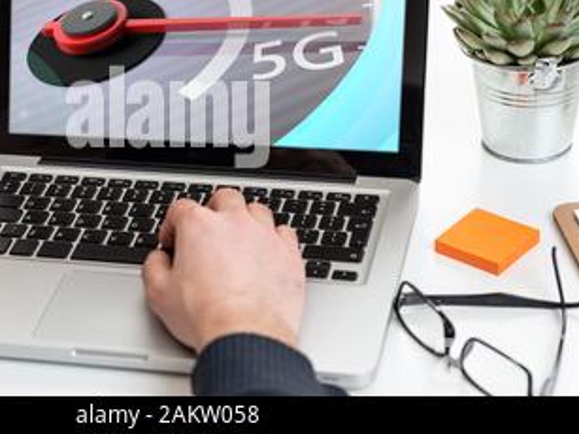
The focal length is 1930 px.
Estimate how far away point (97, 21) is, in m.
1.404
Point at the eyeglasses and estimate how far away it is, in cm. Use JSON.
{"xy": [478, 350], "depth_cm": 119.8}
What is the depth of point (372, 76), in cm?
135.6
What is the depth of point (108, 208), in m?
1.330
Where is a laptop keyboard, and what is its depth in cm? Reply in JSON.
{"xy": [142, 214], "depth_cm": 132.2}
